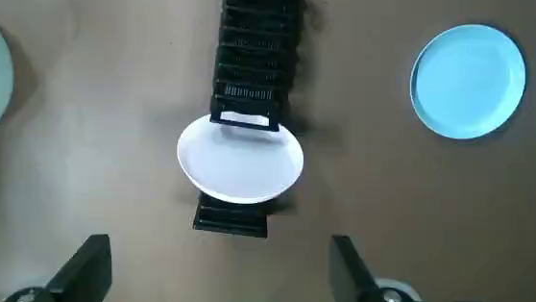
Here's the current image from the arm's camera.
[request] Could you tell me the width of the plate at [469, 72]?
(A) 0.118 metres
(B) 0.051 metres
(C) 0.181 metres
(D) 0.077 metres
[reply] C
